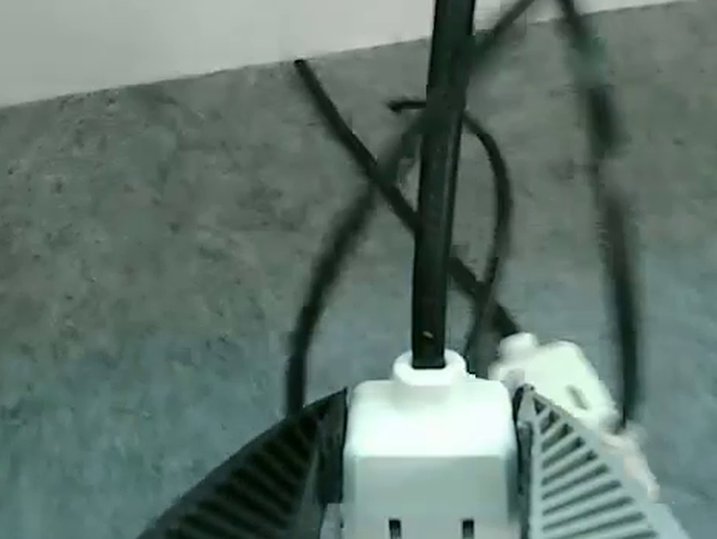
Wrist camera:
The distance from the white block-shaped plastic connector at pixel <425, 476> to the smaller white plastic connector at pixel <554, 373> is 9 centimetres.
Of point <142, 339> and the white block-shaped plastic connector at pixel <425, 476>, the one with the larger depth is point <142, 339>.
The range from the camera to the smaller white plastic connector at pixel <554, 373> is 19 centimetres.
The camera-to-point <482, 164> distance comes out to 25 centimetres.
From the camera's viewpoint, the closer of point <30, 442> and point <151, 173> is point <30, 442>.
